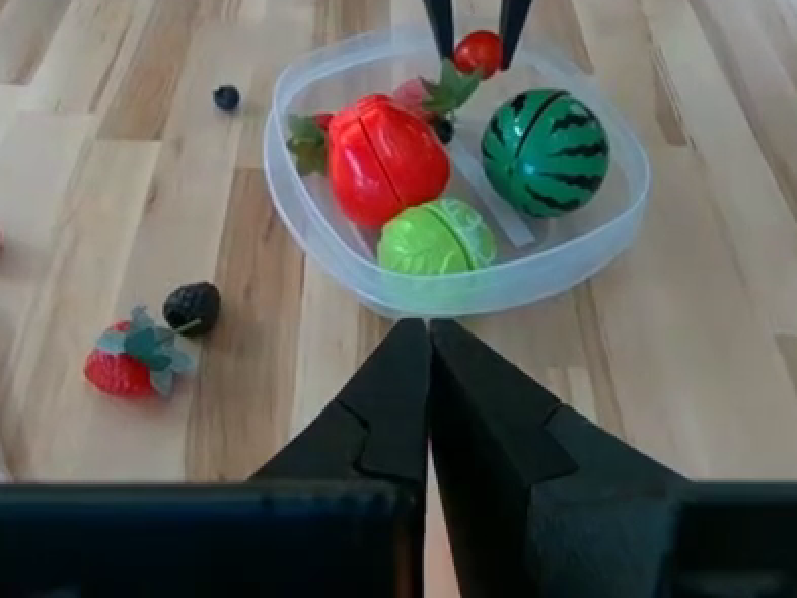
[request] Which side edge of the image is the strawberry at pixel x=130, y=361 close to, right or left?
[reply] Left
[request] Suppose a haze effect is added that grows stronger toward the bottom of the picture; which of the blackberry or the blueberry looks hazier?
[reply] The blackberry
[request] Sliding a ruler held flat across the picture from its top edge downward, which of the strawberry at pixel x=130, y=361 or the blueberry does the ruler reach first?
[reply] The blueberry
